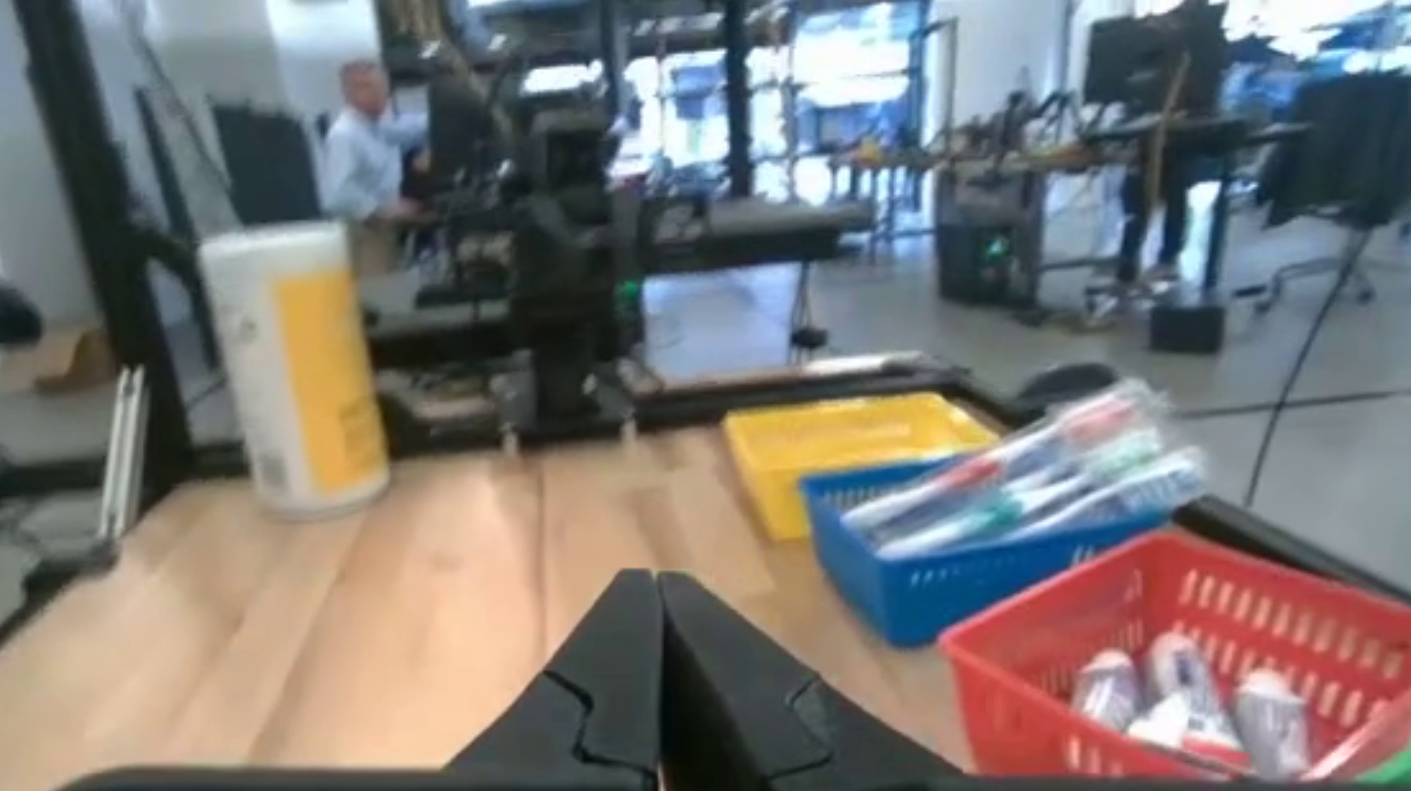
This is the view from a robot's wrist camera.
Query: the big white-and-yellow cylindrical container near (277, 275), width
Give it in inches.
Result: The physical width of the big white-and-yellow cylindrical container near (277, 275) comes out to 4.1 in.
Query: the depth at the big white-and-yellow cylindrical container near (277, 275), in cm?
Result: The depth of the big white-and-yellow cylindrical container near (277, 275) is 58.9 cm.
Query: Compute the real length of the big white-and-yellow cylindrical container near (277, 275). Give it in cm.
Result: The longest measurement of the big white-and-yellow cylindrical container near (277, 275) is around 21.6 cm.
